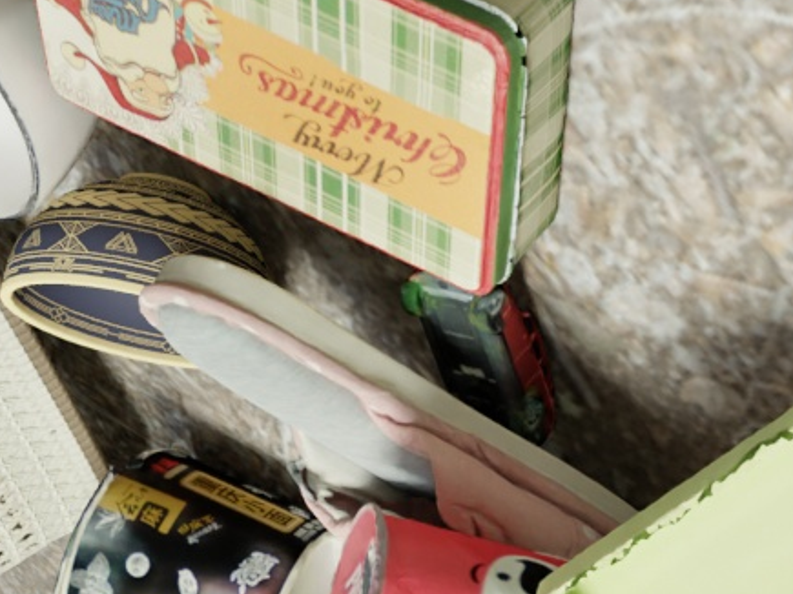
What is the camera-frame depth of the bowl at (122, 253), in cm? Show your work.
Edges: (23, 232), (191, 367)
Physical size across the line of sight ≈ 9.0 cm
Apparent size = √((191 - 23)² + (367 - 232)²) = 216 px
Focal length ≈ 1670 px
Distance = focal length · physical size / apparent size = 1670 · 9.0 / 216 = 69.6 cm
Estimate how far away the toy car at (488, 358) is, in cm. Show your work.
Edges: (408, 279), (545, 442)
Physical size across the line of sight ≈ 8.1 cm
Apparent size = √((545 - 408)² + (442 - 279)²) = 213 px
Distance = focal length · physical size / apparent size = 1670 · 8.1 / 213 = 63.5 cm
